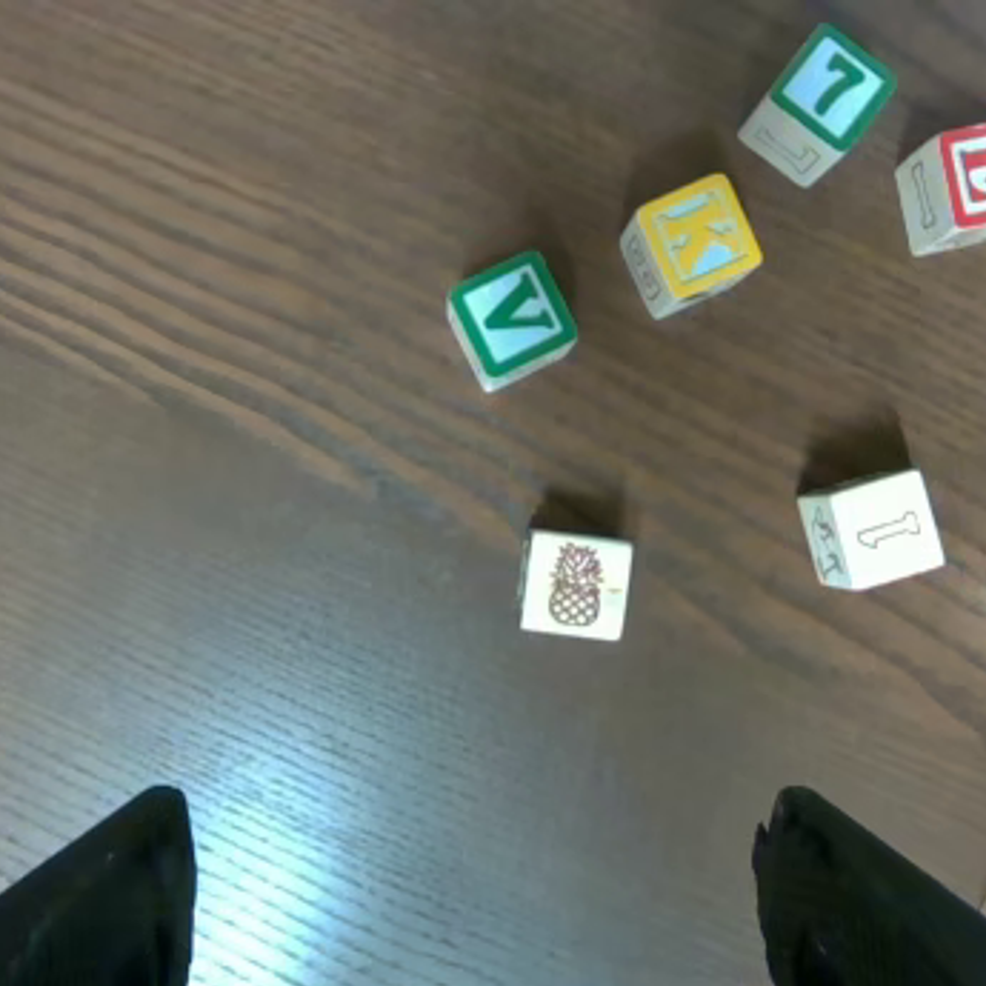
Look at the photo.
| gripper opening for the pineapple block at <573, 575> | 3.1 centimetres. |
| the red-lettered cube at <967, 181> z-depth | 27.9 centimetres. |
